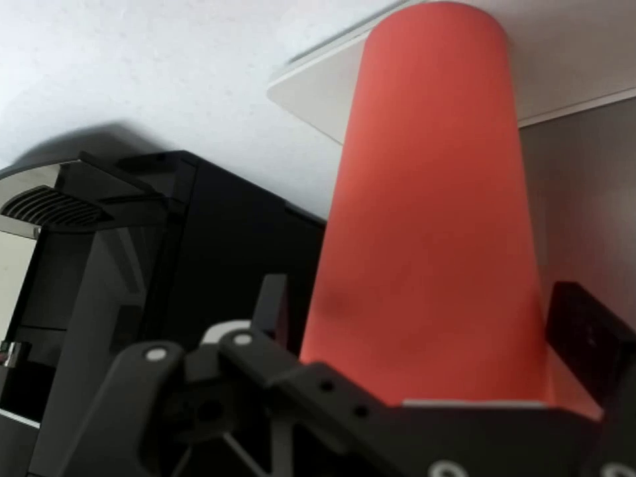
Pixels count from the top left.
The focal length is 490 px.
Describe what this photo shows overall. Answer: A black gripper is around a plain red, tapered object that looks like a cup. To the left is a black appliance with a silver-coloured part and a slotted grille. Behind them are a pale surface, a flat white piece with a rounded corner and a grey area on the right.
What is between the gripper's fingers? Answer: A smooth red cup-like object
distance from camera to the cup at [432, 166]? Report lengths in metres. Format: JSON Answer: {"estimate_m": 0.157}
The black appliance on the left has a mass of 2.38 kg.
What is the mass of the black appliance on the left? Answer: The black appliance has a mass of 2.38 kg.
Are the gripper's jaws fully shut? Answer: No, the jaws are apart, with an object between them.
